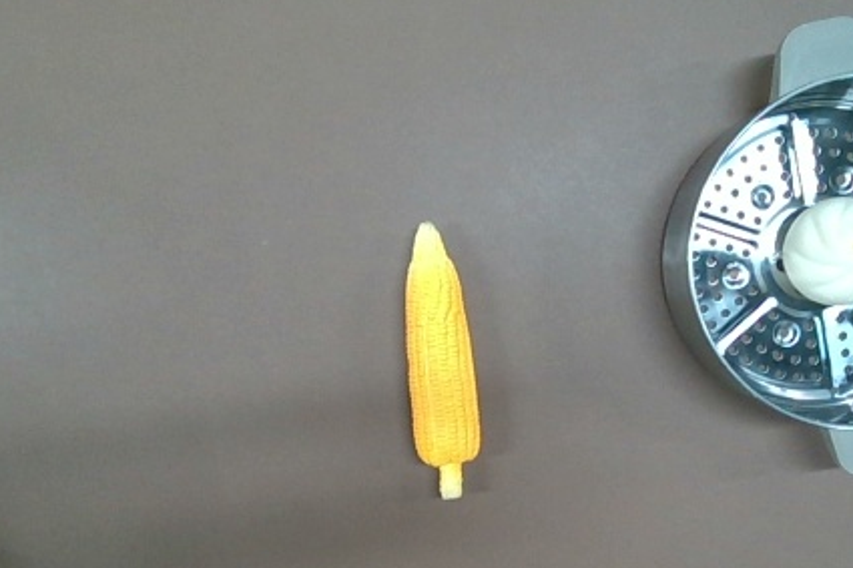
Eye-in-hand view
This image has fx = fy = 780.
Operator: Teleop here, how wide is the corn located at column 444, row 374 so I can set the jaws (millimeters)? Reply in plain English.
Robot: The true width of the corn located at column 444, row 374 is 50 mm.
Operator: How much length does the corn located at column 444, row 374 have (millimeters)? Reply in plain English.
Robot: At full length, the corn located at column 444, row 374 measures close to 210 mm.
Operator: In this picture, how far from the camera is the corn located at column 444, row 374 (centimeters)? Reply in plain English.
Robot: The distance from the camera to the corn located at column 444, row 374 is 57.0 cm.
